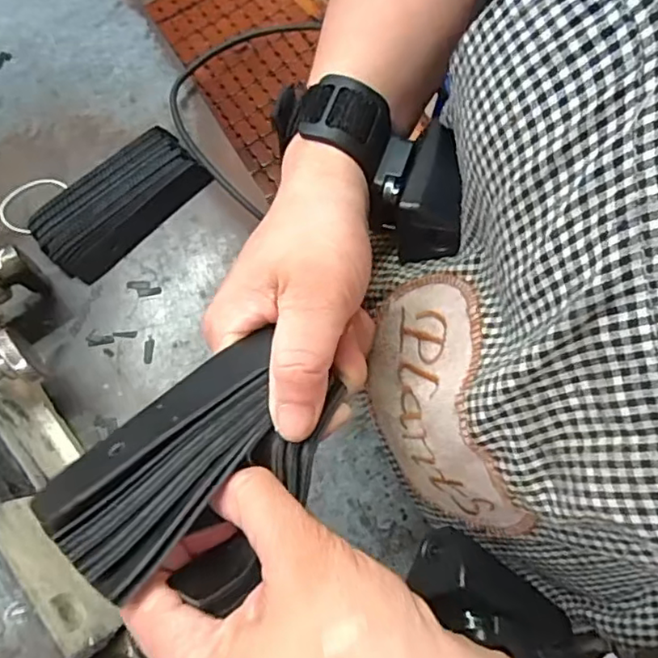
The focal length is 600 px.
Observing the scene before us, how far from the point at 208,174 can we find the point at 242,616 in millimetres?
303

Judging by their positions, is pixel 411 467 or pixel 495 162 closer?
pixel 495 162

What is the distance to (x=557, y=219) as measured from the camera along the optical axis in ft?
0.549

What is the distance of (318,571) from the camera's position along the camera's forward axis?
18.8cm

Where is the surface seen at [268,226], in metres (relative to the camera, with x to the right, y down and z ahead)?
(-0.024, -0.041, 0.239)

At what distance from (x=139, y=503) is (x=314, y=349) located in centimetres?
7.6

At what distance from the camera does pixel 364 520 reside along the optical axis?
36.5 cm

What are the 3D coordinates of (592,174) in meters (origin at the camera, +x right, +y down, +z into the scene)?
(0.069, -0.041, 0.158)

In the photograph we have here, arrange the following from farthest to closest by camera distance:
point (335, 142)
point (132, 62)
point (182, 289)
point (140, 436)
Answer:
point (132, 62)
point (182, 289)
point (335, 142)
point (140, 436)

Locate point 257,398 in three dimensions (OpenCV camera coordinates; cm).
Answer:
(-2.6, 2.5, 21.6)

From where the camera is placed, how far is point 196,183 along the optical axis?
412mm

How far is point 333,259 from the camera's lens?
220mm

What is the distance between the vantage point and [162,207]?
0.408 metres

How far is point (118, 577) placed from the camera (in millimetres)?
185

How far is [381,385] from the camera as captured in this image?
10.95 inches

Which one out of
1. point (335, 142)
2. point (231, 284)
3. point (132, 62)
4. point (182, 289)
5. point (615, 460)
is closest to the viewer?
point (615, 460)

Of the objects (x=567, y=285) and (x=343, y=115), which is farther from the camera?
(x=343, y=115)

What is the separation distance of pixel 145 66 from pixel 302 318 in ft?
1.061

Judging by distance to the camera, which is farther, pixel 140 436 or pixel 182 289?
pixel 182 289

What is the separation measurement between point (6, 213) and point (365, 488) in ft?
0.983

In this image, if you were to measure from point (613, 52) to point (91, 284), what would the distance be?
33.8cm

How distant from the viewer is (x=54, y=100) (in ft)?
1.408

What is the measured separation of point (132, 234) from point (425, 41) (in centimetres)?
22.6
